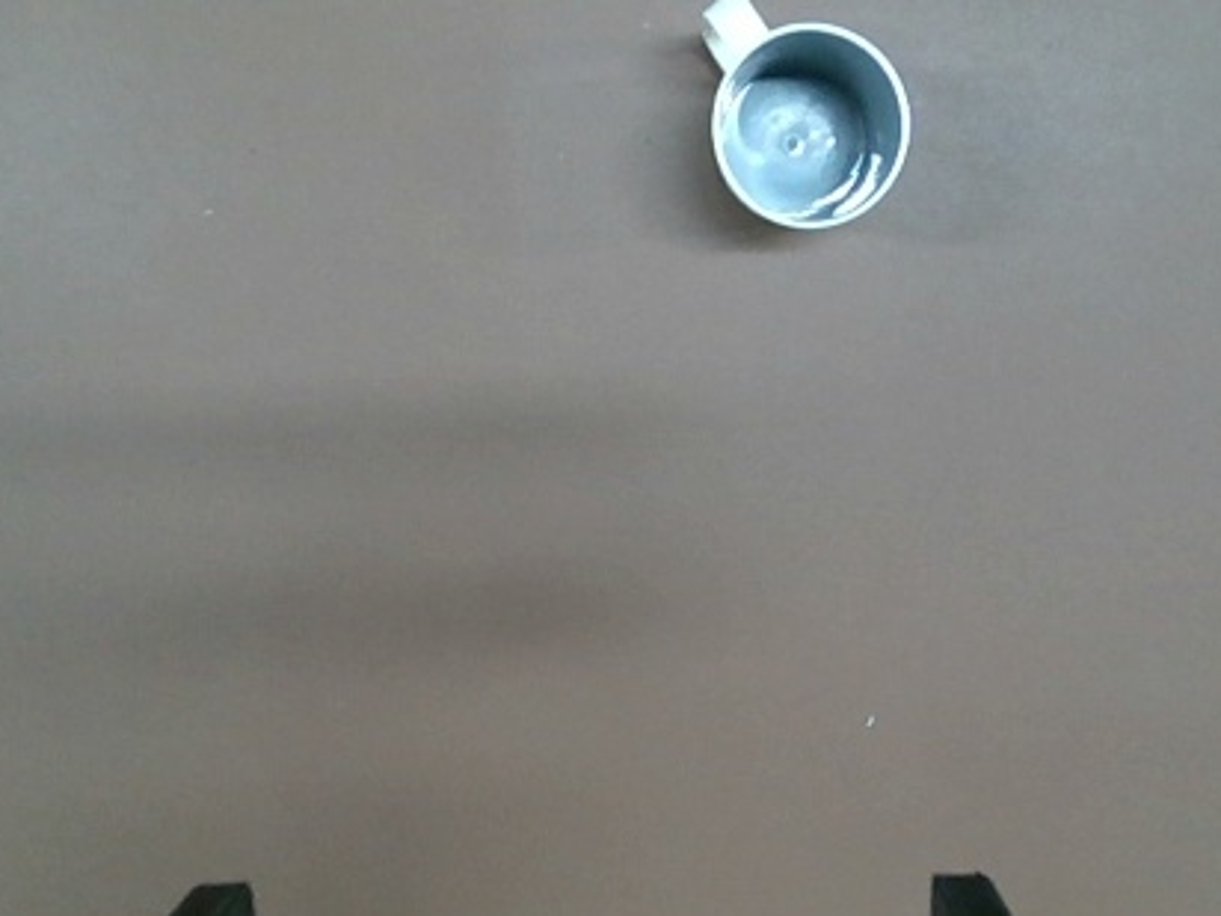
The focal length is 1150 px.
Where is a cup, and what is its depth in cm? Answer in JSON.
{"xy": [807, 105], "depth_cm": 55.6}
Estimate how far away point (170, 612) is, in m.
0.625
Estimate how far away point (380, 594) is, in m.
0.621
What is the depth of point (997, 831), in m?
0.640
